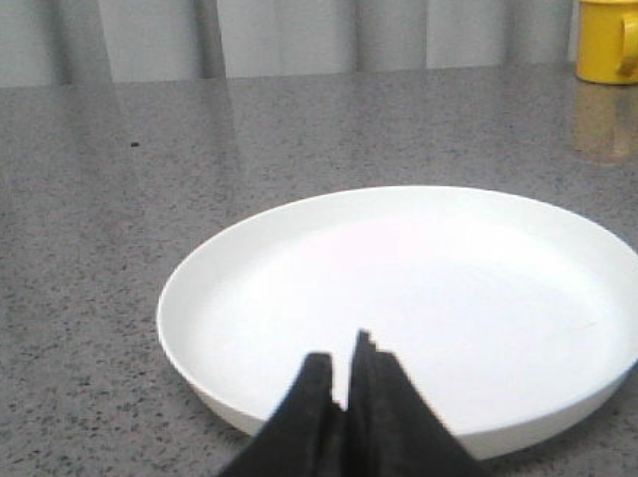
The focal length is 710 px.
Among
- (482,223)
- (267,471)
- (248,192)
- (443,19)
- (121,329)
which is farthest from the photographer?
(443,19)

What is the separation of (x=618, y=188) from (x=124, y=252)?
263mm

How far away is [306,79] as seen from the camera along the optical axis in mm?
692

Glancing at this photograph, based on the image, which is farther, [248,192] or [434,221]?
[248,192]

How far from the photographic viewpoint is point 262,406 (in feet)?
0.772

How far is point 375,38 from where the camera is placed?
2.293ft

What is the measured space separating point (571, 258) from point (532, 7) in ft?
1.461

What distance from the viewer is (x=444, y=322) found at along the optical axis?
274 millimetres

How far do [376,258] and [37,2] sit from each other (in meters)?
0.530

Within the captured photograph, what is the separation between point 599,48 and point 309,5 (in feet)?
0.875

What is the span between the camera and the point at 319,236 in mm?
345

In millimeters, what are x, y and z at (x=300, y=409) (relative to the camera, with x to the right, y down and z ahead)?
(-2, 23, 98)

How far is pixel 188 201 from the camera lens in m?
0.421

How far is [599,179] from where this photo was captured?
0.399m

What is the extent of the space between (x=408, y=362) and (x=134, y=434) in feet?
0.311

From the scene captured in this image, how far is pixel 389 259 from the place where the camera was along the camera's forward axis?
1.070 feet

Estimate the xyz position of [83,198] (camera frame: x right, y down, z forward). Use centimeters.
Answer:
(-14.1, -2.4, 43.8)

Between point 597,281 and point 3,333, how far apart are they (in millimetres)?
241

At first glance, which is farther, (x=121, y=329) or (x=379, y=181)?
(x=379, y=181)

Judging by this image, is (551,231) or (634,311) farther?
(551,231)

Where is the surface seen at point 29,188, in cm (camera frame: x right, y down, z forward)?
(-18.1, -3.2, 46.2)

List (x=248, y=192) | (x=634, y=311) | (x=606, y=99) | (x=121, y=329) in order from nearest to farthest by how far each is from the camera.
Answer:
(x=634, y=311)
(x=121, y=329)
(x=248, y=192)
(x=606, y=99)

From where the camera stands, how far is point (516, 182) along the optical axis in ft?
1.332
